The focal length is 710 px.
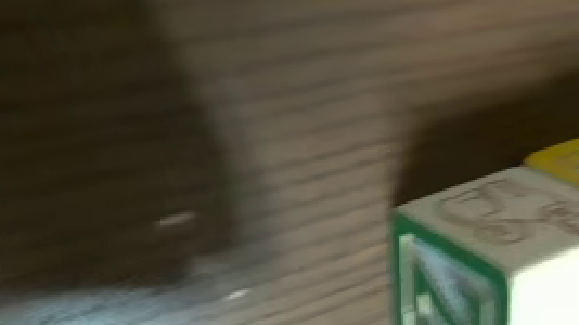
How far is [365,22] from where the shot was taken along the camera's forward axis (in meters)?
0.112

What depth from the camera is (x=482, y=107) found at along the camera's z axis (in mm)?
129

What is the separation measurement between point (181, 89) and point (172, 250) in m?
0.024

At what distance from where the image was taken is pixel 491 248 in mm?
107

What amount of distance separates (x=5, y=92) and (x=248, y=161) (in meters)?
0.036

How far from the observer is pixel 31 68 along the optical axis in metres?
0.090

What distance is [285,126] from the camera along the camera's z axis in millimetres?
110

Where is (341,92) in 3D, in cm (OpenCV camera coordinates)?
(0.8, -1.1, 11.3)

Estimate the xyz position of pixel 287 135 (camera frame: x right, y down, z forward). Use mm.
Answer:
(0, -4, 111)

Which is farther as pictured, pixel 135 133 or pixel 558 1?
pixel 558 1

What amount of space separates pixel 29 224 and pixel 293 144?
0.134 ft

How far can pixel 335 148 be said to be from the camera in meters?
0.116

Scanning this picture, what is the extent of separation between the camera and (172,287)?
10.8 cm

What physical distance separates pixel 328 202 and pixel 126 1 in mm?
47

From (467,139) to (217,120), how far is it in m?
0.050

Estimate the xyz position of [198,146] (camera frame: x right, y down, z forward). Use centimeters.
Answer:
(-1.3, -0.2, 10.4)

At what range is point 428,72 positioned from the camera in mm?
121

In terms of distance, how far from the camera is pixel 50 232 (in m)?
0.097

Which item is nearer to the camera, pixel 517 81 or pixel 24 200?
pixel 24 200

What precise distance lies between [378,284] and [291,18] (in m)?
0.052

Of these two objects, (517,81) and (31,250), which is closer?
(31,250)
